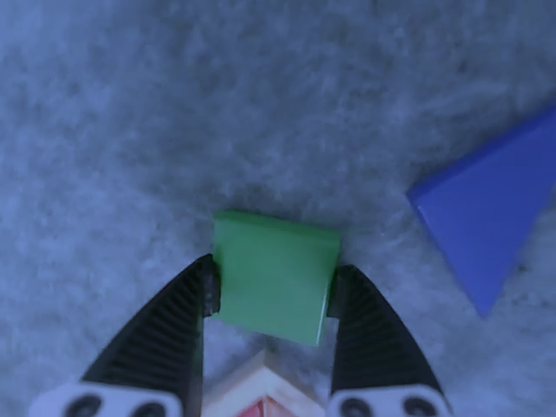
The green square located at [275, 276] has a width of 0.033 m.
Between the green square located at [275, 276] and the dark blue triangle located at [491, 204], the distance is 0.062 m.
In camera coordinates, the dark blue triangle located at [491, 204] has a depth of 0.105 m.
